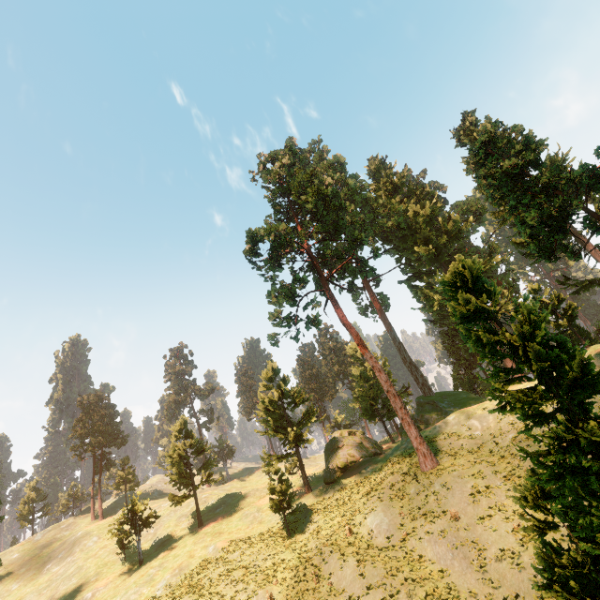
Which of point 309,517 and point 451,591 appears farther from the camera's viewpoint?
point 309,517

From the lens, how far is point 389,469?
31859 mm

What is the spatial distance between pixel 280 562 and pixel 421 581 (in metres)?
12.0

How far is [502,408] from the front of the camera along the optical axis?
34.0 ft

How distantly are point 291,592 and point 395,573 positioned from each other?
7.86m

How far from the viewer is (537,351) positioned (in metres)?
9.55

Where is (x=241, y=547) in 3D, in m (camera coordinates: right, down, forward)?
(-5.63, 23.74, 28.83)

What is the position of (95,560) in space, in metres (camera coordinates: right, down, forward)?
(-27.87, 35.39, 40.81)

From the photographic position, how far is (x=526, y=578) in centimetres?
1666

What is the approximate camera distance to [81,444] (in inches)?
2413

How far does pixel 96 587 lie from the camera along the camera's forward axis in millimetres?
33281

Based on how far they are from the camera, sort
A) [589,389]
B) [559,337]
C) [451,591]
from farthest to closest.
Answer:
[451,591], [559,337], [589,389]

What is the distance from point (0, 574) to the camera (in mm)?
46406

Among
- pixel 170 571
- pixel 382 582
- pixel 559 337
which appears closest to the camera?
pixel 559 337

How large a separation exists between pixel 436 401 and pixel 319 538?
24.1 metres

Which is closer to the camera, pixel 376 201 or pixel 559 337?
pixel 559 337

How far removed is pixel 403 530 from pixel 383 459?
1312cm

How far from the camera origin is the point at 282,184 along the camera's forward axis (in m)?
48.1

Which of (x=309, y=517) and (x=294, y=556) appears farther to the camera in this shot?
(x=309, y=517)

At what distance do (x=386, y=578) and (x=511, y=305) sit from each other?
37.0 metres

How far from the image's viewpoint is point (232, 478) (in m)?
75.0

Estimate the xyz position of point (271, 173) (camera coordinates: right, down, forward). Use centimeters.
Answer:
(-411, -1813, 4312)

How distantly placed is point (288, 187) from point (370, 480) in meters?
38.5
